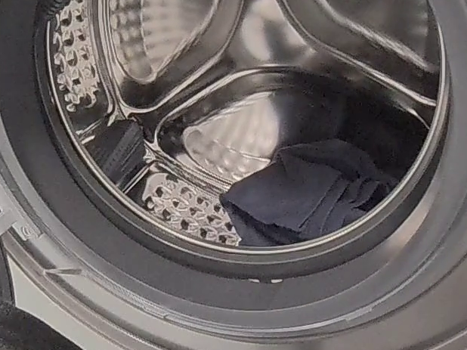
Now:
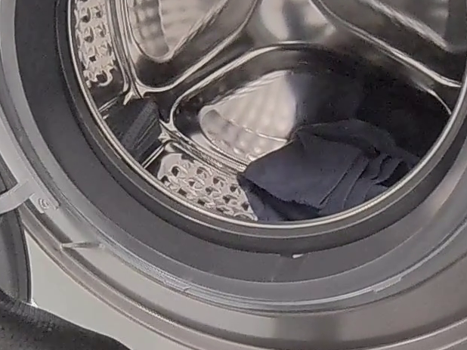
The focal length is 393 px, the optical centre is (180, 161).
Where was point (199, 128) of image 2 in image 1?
[184, 148]
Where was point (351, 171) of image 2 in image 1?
[330, 194]
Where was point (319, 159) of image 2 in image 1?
[300, 180]
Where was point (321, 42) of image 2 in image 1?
[301, 64]
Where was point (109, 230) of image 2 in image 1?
[90, 259]
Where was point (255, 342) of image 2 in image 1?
out of view
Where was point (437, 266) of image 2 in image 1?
[411, 294]
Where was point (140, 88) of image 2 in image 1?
[125, 109]
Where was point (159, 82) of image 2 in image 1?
[143, 103]
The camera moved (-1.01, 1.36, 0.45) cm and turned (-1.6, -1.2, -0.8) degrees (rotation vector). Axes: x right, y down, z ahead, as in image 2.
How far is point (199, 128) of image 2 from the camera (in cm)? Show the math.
In image 1: (184, 148)
Lens distortion: small
Corrected for the turn = (184, 148) rotated by (1.6, 1.2, 0.8) degrees = (193, 137)
Shift in y = 137 − 128 = 9 px, too small to triangulate
Depth ≈ 57.4 cm
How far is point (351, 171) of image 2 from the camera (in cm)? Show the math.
In image 1: (330, 194)
Lens distortion: too large to triangulate
Depth ≈ 36.8 cm
